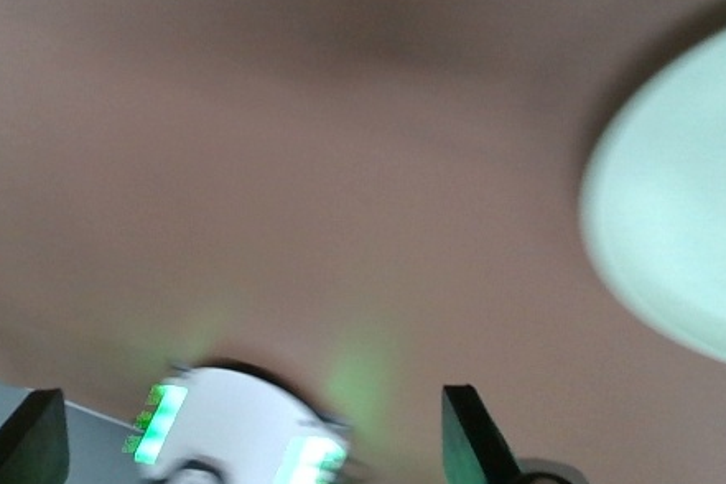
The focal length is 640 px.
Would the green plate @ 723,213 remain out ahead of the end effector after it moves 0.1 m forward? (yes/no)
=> yes
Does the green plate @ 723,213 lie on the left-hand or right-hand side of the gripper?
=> right
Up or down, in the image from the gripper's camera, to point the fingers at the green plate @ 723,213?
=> up
